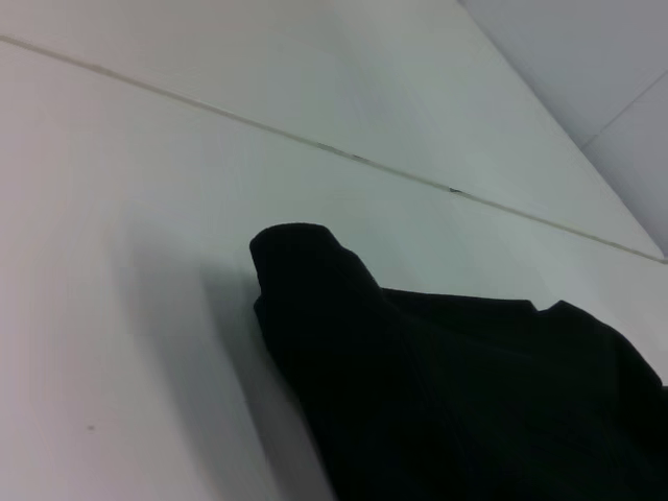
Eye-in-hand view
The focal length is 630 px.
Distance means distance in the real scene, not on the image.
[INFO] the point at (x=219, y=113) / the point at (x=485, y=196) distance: 26.7 cm
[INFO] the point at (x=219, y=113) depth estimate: 35.1 cm
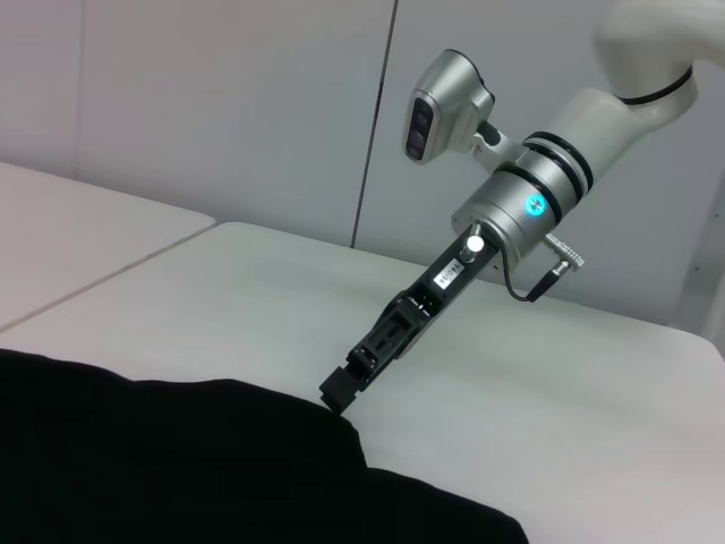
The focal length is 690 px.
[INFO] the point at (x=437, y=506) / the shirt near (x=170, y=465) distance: 14.8 cm
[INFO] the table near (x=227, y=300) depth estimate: 63.5 cm
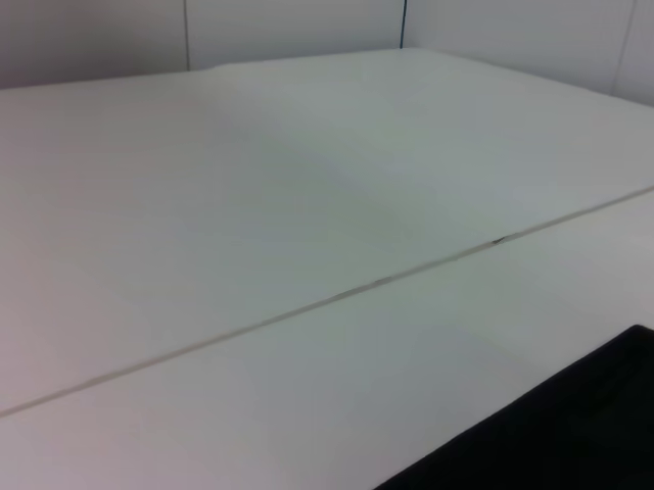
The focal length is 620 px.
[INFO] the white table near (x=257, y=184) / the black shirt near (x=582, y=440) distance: 32.6 cm
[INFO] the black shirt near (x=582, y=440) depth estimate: 26.7 cm
